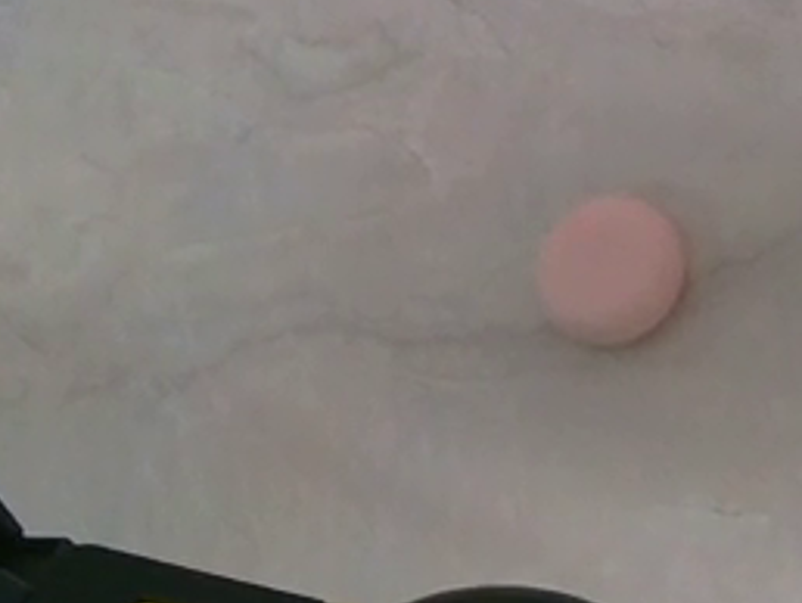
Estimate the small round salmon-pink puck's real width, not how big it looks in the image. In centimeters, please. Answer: 4.8 cm
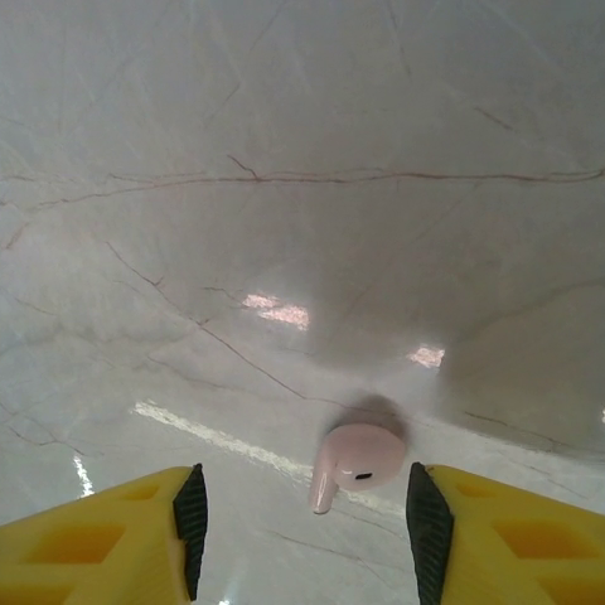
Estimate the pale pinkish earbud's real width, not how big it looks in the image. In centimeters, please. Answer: 1.4 cm
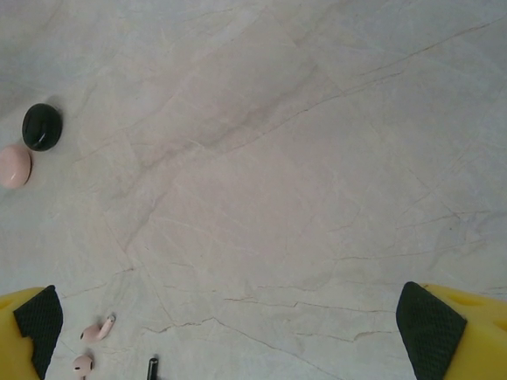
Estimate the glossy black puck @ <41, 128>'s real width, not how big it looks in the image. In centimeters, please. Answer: 4.1 cm
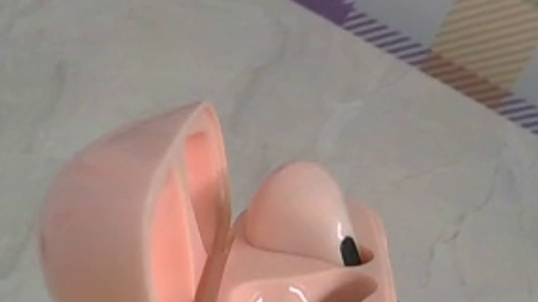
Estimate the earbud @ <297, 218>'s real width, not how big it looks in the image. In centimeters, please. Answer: 1.2 cm
